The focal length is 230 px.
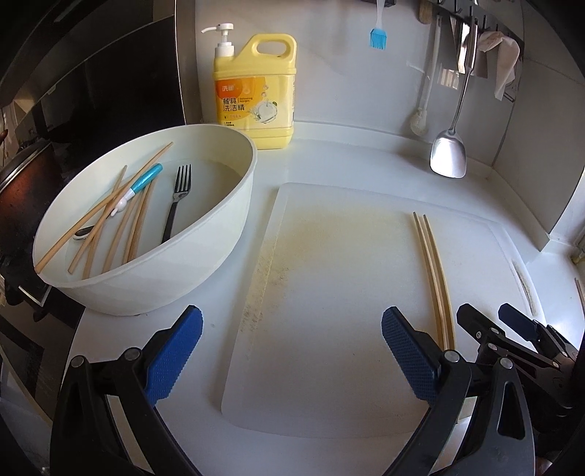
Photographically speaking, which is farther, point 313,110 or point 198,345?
point 313,110

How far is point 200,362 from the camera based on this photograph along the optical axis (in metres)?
0.142

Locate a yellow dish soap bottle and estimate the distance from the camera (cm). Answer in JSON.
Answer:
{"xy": [256, 88], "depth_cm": 29.3}

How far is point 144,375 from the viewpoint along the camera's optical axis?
55mm

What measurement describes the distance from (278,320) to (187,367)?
0.081 metres

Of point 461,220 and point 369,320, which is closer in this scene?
point 369,320

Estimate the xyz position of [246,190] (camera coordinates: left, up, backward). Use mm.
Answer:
(37, 44, -176)

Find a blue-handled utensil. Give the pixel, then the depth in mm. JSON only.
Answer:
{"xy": [141, 185], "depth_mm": 236}

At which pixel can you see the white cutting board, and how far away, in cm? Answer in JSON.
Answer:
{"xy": [329, 293], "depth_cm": 17.9}

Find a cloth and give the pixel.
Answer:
(501,62)

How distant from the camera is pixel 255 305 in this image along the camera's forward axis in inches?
6.72

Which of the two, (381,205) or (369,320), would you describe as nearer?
(369,320)

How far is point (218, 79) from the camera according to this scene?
0.276 metres

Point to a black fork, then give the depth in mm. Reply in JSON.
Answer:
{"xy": [172, 211], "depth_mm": 225}

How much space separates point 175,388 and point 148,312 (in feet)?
0.243

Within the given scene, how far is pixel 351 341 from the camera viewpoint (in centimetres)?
15.1

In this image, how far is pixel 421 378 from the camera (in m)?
0.062

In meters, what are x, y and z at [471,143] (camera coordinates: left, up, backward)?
(-0.438, 0.249, -0.377)

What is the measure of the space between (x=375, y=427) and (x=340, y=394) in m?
0.037

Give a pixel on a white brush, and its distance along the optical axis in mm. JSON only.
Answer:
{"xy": [421, 117], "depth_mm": 354}

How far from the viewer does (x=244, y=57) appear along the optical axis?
25.5 cm

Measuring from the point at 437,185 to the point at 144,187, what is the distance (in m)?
0.475

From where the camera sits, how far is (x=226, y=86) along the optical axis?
28.6 centimetres
